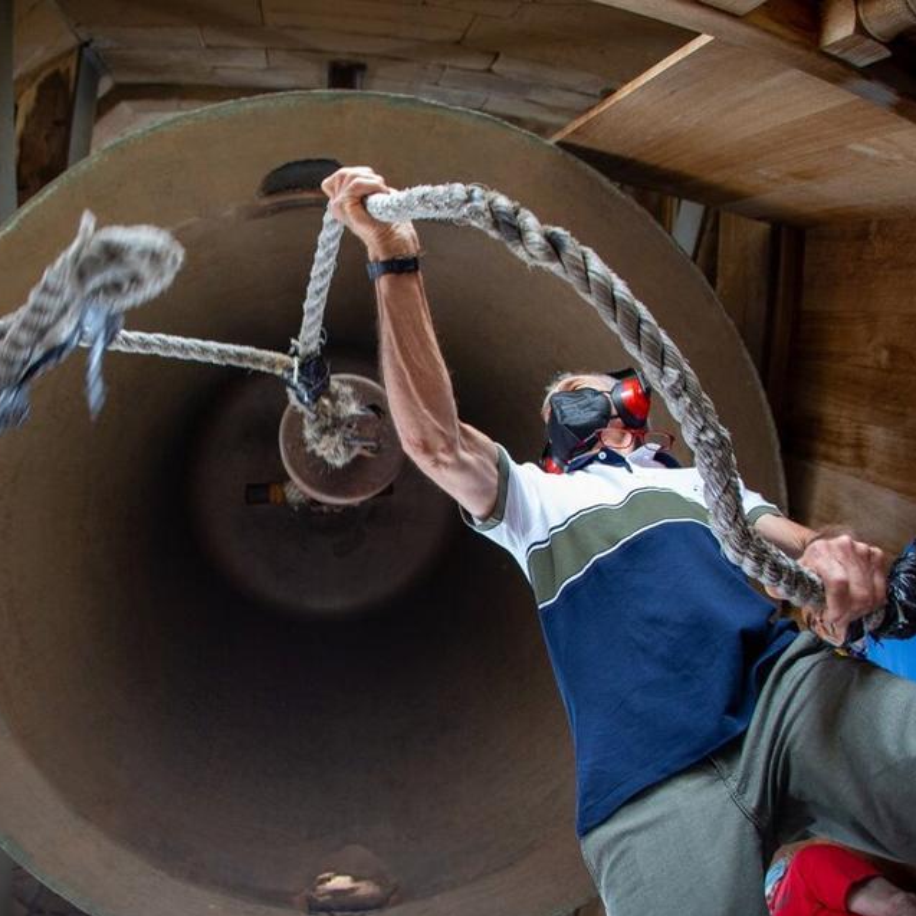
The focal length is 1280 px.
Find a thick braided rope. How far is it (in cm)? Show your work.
Location: (629, 334)
Endpoints: (406, 189), (820, 583)
Apparent size = sqrt((820 - 406)^2 + (583 - 189)^2) = 572 px
True size: about 70.6 cm
Distance = focal length * true size / apparent size = 1280 * 70.6 / 572 = 158.0 cm
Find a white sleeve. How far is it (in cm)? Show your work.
Location: (512, 508)
Endpoints: (504, 449), (512, 557)
Apparent size = sqrt((512 - 504)^2 + (557 - 449)^2) = 108 px
True size: about 17.2 cm
Distance = focal length * true size / apparent size = 1280 * 17.2 / 108 = 203.9 cm
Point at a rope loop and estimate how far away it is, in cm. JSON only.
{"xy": [25, 348], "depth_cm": 146.8}
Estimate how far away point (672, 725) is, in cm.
183.1
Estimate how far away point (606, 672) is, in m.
1.913
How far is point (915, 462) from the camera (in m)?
2.693
